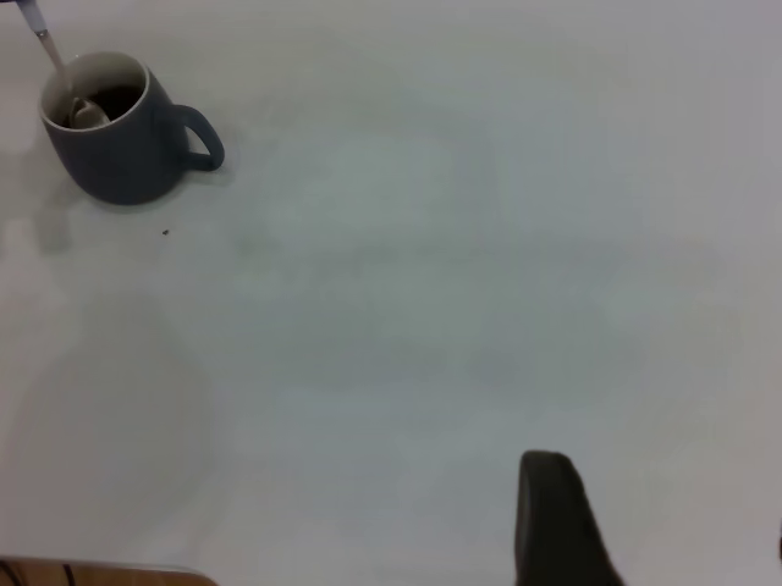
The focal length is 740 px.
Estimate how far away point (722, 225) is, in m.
0.570
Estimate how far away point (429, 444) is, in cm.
48.8
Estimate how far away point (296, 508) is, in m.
0.470
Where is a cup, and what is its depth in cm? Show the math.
Location: (117, 139)
Edge pixels: (92, 54), (162, 194)
Span in the image = sqrt((162 - 92)^2 + (194 - 54)^2) = 157 px
Physical span: about 11.7 cm
Distance from the camera = focal length * physical span / span in the image = 740 * 11.7 / 157 = 55.1 cm
